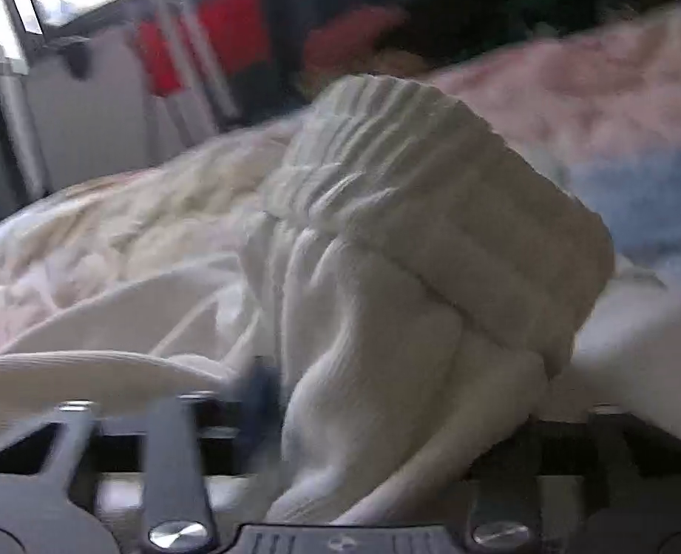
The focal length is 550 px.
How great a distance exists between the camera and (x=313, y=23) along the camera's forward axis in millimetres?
1431

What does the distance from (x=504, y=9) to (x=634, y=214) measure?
0.977 meters

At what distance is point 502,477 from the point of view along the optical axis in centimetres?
7.7

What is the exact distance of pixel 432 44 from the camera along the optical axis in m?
1.141

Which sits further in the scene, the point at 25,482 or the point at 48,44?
the point at 48,44

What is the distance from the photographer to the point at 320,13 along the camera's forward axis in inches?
56.00

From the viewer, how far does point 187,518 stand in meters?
0.067

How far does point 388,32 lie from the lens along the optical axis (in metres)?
1.209

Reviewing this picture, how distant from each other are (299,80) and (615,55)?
0.952m

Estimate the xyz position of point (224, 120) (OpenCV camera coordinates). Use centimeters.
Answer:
(-27.3, -36.5, 124.4)

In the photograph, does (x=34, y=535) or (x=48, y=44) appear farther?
(x=48, y=44)

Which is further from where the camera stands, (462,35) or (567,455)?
(462,35)

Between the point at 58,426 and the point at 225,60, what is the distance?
119.4 cm

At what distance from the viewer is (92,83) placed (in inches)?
59.76

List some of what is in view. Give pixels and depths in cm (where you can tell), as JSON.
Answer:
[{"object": "white ribbed garment", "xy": [412, 245]}, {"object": "quilt", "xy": [671, 75], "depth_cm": 44.4}]

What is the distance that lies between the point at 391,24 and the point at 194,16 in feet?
1.521

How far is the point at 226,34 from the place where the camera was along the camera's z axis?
1119 millimetres

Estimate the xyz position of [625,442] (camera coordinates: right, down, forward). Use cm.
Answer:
(4.8, 2.9, 8.2)
